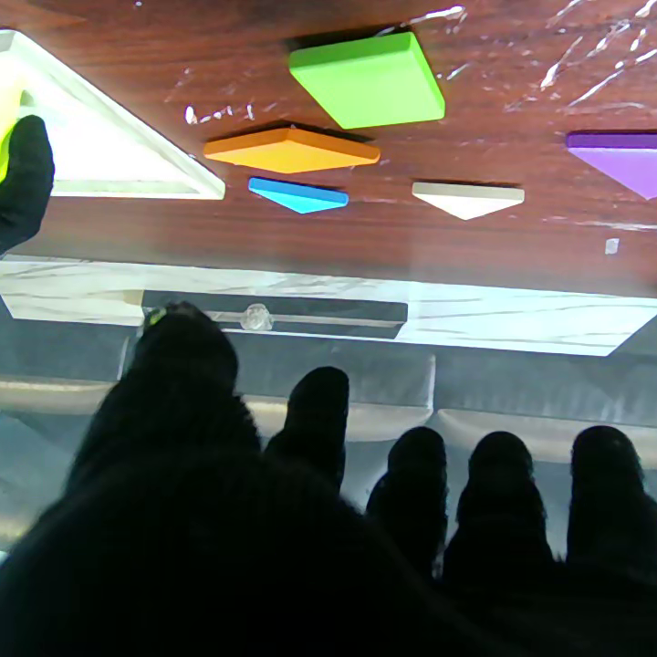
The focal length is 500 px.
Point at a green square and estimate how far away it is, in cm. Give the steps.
Location: (366, 76)
Edge pixels: (311, 94), (433, 74)
Size in the image = √((433 − 311)² + (94 − 74)²) = 124 px
Real size ≈ 4.9 cm
Distance from the camera = focal length × real size / size in the image = 500 × 4.9 / 124 = 19.8 cm
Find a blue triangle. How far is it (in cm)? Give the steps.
Location: (305, 199)
Edge pixels: (249, 190), (343, 206)
Size in the image = √((343 − 249)² + (206 − 190)²) = 95 px
Real size ≈ 6.2 cm
Distance from the camera = focal length × real size / size in the image = 500 × 6.2 / 95 = 32.6 cm
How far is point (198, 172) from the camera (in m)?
0.305
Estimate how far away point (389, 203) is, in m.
0.342
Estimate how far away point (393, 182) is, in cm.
30.7
